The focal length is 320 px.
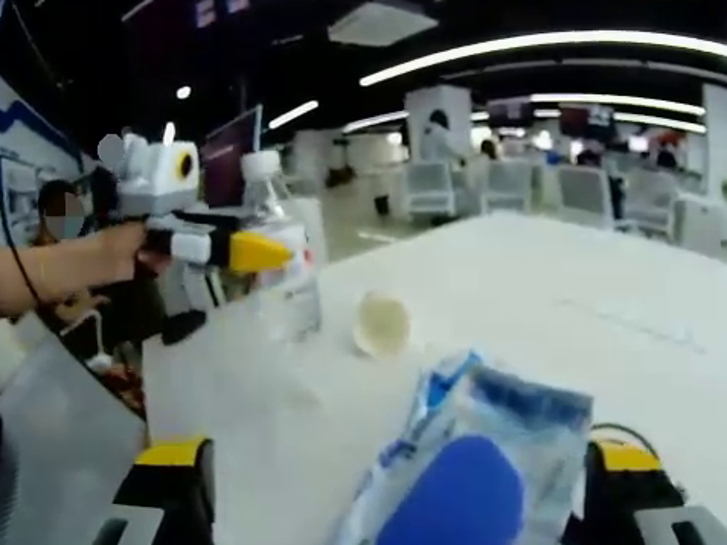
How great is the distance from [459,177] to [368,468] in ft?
10.036

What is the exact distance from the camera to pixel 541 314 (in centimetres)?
41.6

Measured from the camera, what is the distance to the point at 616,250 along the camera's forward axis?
0.633m

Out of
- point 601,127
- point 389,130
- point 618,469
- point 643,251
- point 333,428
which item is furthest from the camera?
point 389,130

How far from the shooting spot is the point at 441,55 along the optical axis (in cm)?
360.0

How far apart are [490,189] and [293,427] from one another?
295.0 centimetres

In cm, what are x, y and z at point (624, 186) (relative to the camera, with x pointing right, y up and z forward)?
(224.0, 83.2, 208.9)

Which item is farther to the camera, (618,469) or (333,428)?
(333,428)

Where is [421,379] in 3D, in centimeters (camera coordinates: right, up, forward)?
(6.0, -11.3, 32.3)

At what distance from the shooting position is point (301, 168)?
16.610ft

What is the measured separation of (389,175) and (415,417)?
510.4 cm

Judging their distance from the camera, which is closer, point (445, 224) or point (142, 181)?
point (142, 181)

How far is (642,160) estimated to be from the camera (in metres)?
3.587

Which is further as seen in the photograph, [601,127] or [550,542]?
[601,127]

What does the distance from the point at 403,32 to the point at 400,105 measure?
2284 millimetres

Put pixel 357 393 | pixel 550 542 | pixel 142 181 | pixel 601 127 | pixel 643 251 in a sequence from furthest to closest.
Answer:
1. pixel 601 127
2. pixel 643 251
3. pixel 357 393
4. pixel 142 181
5. pixel 550 542

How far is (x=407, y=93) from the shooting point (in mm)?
4969

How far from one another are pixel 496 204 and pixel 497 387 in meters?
2.947

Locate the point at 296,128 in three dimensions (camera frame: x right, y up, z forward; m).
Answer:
(-1.151, 2.413, 4.966)

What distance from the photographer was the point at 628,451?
0.212 ft

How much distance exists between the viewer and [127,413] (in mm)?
285

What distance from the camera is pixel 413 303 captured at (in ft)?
1.673

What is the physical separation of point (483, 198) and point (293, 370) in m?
2.858
